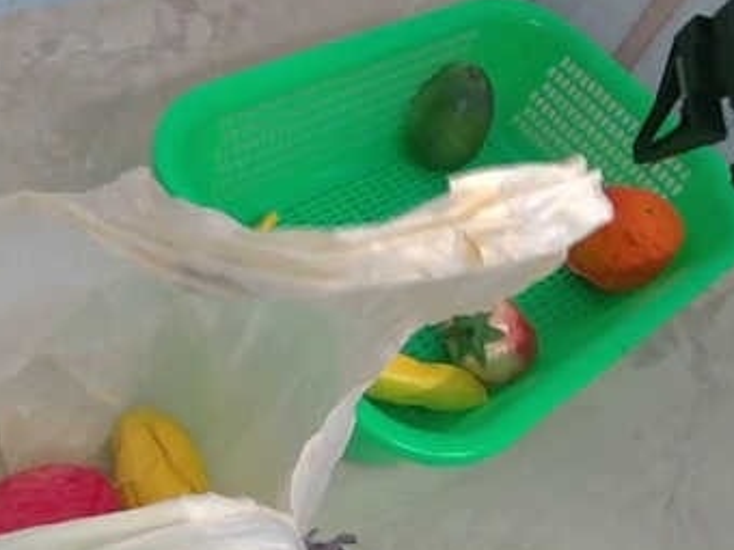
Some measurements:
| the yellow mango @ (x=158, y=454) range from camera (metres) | 0.422 |
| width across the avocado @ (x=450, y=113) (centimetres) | 6.1 |
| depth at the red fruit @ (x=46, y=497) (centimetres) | 37.4 |
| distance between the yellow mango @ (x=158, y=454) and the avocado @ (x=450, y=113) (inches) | 12.9 |
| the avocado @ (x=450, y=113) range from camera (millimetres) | 598 |
